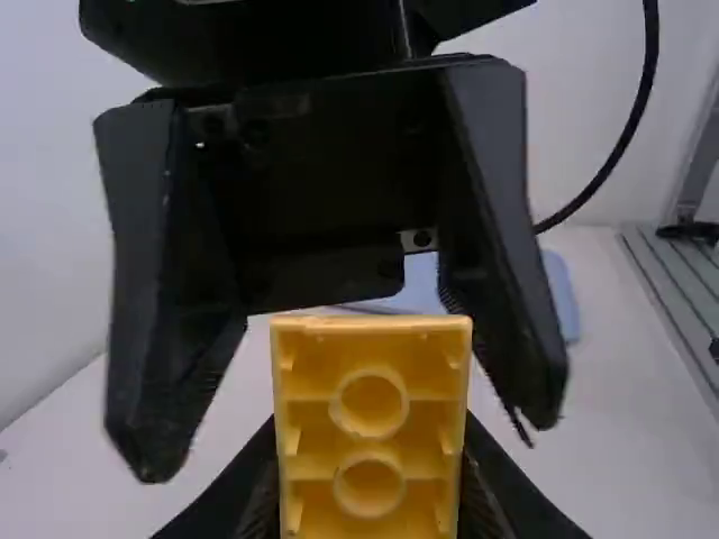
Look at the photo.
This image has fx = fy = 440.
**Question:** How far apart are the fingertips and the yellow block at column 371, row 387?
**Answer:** about 2.8 cm

